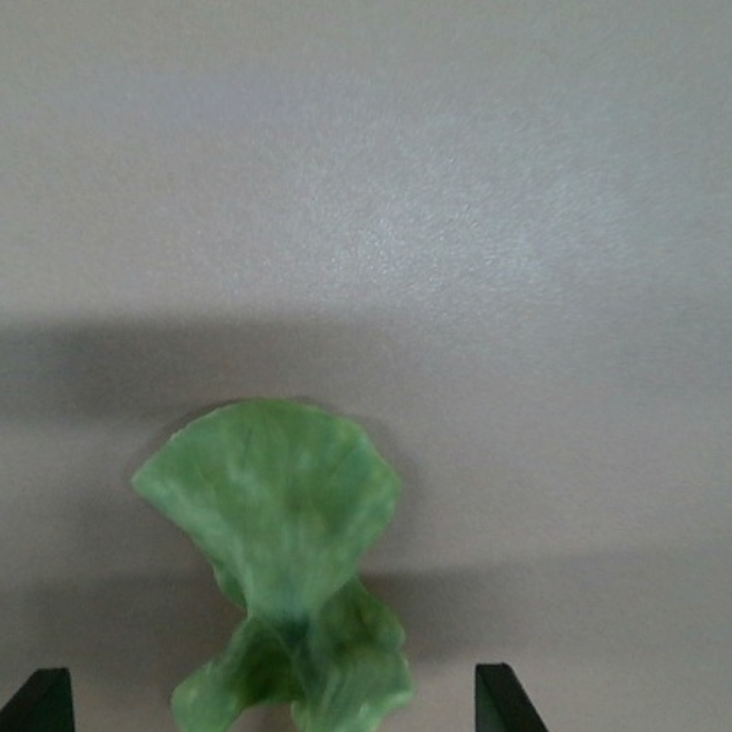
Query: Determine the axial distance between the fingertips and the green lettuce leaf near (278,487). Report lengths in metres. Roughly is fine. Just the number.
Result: 0.04
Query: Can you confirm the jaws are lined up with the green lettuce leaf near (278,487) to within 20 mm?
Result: no
